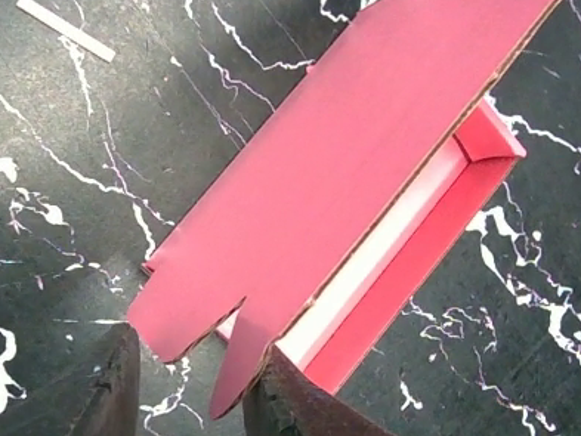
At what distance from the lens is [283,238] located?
14.4 cm

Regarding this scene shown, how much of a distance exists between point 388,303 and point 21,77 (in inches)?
6.13

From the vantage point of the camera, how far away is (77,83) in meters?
0.213

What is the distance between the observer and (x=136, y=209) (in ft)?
0.731

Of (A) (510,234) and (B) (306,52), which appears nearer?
(B) (306,52)

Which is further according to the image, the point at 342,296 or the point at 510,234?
the point at 510,234

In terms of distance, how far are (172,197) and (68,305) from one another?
5.3 centimetres

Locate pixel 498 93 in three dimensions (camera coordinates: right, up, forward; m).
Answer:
(0.085, 0.051, 0.285)

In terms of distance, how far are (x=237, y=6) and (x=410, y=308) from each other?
13.7 centimetres

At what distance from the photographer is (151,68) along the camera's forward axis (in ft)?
0.733

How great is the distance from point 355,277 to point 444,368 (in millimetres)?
61

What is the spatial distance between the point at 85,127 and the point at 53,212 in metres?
0.031

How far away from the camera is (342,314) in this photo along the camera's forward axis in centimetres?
25.6

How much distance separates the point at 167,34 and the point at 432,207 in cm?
12.4

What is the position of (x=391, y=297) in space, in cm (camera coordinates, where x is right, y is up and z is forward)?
(3.8, -3.1, 25.2)

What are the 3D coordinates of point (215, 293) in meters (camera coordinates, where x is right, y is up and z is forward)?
(-0.018, -0.018, 0.152)

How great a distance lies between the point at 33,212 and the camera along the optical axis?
20.8cm

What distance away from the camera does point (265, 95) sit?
241 mm

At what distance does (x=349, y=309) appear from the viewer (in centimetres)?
25.7

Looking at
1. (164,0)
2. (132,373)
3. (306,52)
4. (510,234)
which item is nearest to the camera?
(132,373)

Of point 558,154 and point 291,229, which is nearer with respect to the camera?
point 291,229

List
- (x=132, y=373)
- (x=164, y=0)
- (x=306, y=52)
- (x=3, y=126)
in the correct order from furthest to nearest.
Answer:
(x=306, y=52)
(x=164, y=0)
(x=3, y=126)
(x=132, y=373)

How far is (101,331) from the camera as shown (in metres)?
0.219
